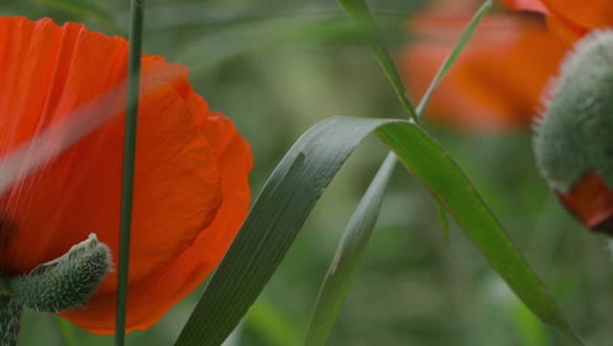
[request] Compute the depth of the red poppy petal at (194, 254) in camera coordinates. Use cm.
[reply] 48.0 centimeters, roughly.
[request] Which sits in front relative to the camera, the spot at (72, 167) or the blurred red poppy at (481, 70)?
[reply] That would be the spot at (72, 167).
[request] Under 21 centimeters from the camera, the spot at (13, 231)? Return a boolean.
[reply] false
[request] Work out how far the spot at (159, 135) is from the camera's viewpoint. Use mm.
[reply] 457 millimeters, roughly.
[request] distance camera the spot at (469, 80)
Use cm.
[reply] Looks like 79.7 centimeters.
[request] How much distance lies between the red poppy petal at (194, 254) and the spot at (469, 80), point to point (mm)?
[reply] 339 millimeters or so.
